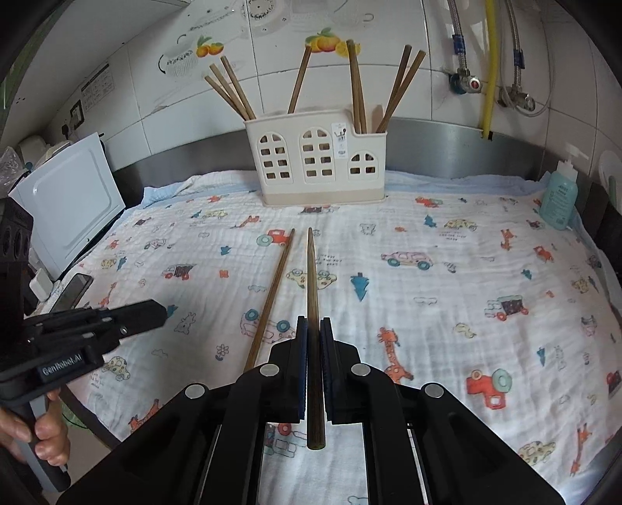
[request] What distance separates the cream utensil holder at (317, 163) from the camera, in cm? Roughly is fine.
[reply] 31 cm
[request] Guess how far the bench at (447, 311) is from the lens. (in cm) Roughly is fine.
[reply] 19 cm
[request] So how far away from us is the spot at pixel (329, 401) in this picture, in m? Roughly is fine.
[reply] 0.07 m
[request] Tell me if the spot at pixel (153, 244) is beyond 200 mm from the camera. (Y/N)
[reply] Y
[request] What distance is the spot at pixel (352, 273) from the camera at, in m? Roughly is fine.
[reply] 0.24 m
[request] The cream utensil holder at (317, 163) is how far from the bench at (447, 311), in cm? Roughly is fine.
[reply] 25 cm
